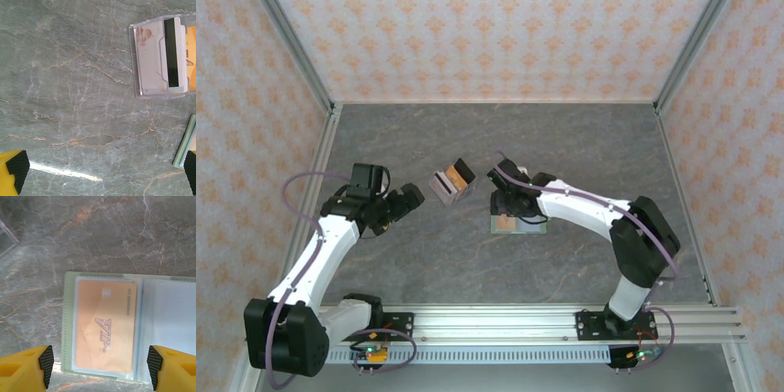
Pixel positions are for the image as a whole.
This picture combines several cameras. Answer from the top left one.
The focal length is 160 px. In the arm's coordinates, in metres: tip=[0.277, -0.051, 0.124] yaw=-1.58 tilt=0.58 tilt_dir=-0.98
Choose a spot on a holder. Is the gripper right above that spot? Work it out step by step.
Holder: pixel (183, 143)
Spot straight below the gripper: (61, 116)
Offset right in the image: about 0.216 m
Offset up in the image: about -0.078 m
Image right, in the arm's axes = (cos(yaw), sin(yaw)) = (cos(-1.58), sin(-1.58)) = (-0.009, -1.000)
Image up, in the arm's axes = (-sin(yaw), cos(yaw)) = (1.000, -0.009)
Move = offset right * image right + offset up * image up = 0.216 * (-0.009, -1.000) + (-0.078) * (1.000, -0.009) = (-0.080, -0.215) m
New position = tip + move = (0.277, -0.051) + (-0.080, -0.215) = (0.197, -0.266) m
Distance to move = sqrt((-0.080)^2 + (-0.215)^2) = 0.229 m
Lined up (within 0.02 m)? 0.229 >= 0.02, so no
